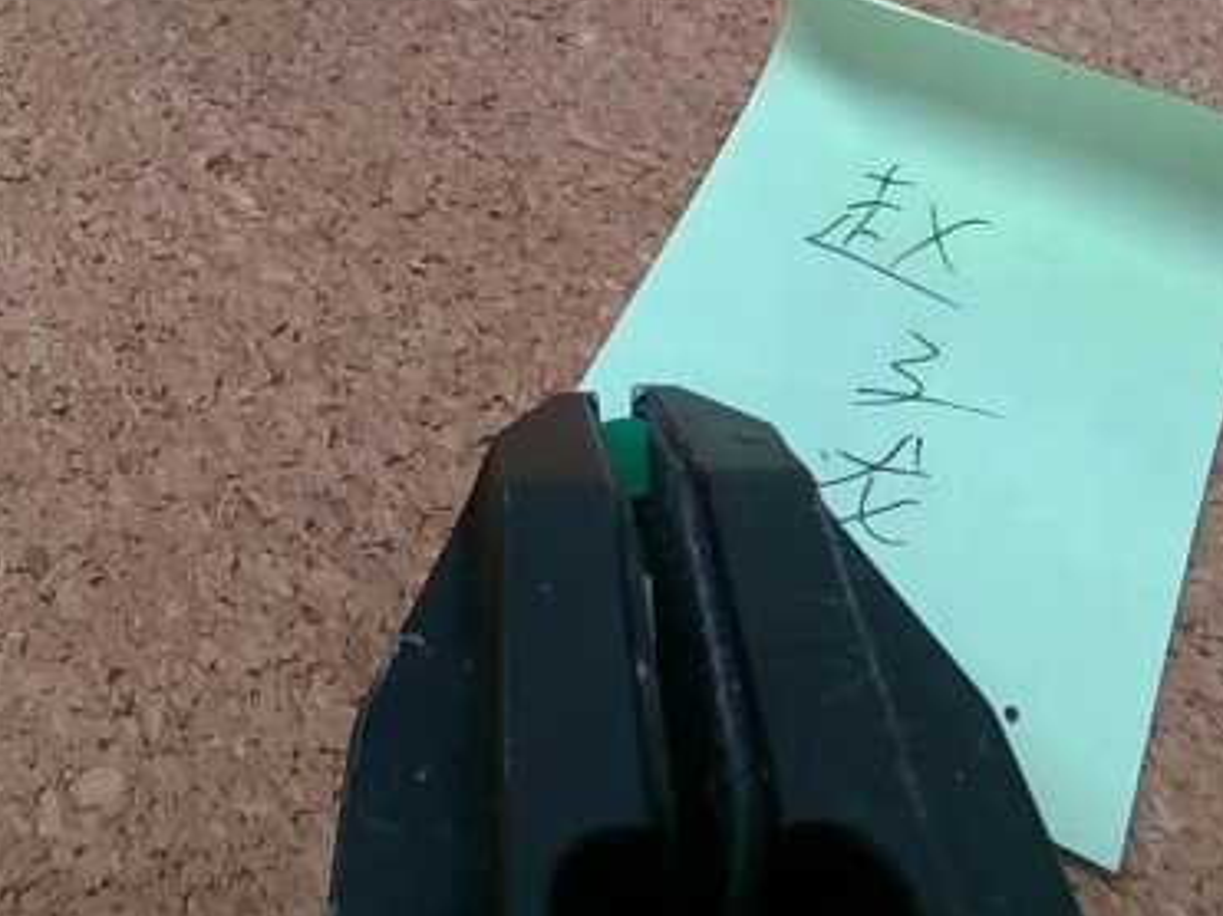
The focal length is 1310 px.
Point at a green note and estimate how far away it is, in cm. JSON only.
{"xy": [970, 258], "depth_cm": 12.5}
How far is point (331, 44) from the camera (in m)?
0.137
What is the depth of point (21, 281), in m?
0.117
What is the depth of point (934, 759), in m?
0.064
